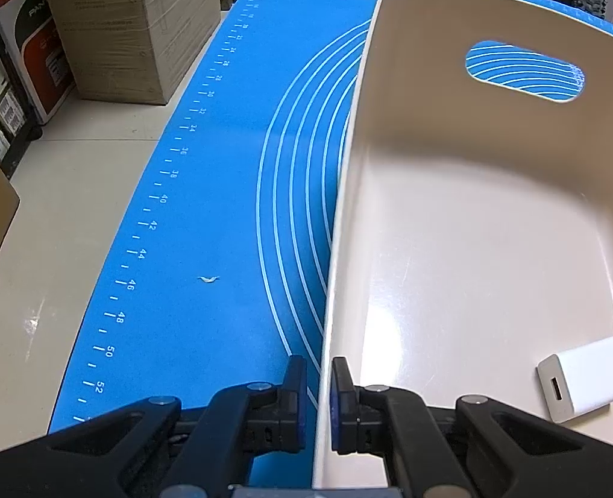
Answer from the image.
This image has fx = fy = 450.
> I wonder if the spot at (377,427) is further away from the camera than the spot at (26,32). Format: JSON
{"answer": false}
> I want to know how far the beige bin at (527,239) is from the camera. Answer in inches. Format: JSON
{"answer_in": 10.4}
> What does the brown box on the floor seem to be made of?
Cardboard
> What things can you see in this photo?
A beige bin with a small white device in it, a blue surface with white markings, a brown box on a tiled floor, some other items at the left edge, and black gripper fingers.
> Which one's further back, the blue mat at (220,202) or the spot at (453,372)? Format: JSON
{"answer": "blue mat at (220,202)"}
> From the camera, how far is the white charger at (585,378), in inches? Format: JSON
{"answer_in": 7.6}
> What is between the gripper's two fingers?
The rim of the beige bin
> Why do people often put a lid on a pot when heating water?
A lid keeps heat and steam in, so the water boils sooner.
